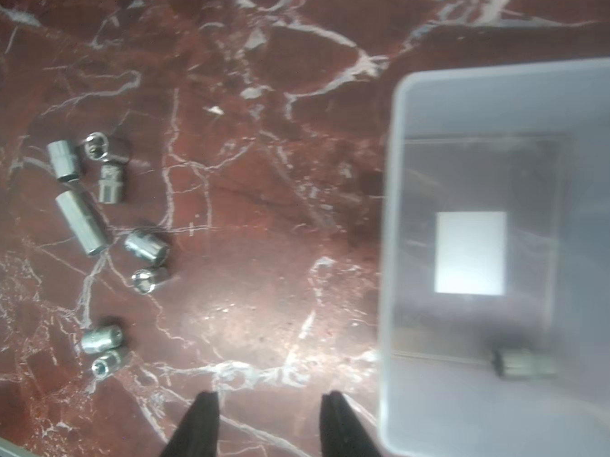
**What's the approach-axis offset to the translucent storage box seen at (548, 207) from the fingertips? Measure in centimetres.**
Approximately 9.7 cm.

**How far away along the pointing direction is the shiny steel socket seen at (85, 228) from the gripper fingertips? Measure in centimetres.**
The shiny steel socket seen at (85, 228): 14.1 cm.

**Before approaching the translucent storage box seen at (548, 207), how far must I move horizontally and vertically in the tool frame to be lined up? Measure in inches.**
Move 6.1 in right and 0.9 in up.

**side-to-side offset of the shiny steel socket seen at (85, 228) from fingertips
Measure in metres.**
It's 0.136 m left.

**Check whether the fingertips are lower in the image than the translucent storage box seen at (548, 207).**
Yes.

